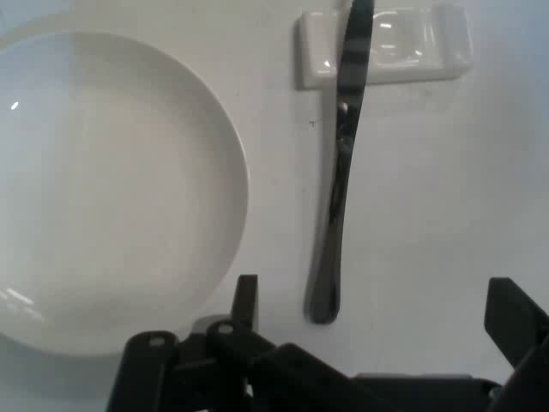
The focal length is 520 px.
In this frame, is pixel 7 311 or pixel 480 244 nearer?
pixel 7 311

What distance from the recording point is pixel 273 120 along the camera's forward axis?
0.309 metres

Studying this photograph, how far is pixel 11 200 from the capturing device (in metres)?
0.292

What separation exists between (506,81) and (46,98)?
270 mm

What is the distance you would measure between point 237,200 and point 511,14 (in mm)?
202

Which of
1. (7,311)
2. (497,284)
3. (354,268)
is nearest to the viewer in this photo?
(497,284)

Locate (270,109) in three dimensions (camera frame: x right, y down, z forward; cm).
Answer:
(-0.3, -5.7, 30.9)

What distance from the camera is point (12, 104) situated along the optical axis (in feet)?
0.946

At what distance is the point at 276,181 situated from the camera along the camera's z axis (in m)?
0.310

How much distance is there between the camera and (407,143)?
1.035ft

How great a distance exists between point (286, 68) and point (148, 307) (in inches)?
6.32

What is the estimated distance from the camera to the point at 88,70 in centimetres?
29.4

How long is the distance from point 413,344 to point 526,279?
0.266 ft

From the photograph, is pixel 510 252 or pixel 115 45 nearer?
pixel 115 45

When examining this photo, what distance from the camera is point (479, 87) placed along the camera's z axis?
0.318 meters

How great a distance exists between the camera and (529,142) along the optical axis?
321 mm

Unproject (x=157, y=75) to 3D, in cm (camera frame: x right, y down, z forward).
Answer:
(-6.7, -7.4, 29.5)

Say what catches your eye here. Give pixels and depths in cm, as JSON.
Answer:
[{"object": "white plate", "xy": [104, 190], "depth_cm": 30.0}, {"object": "knife", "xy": [336, 215], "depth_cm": 30.7}]
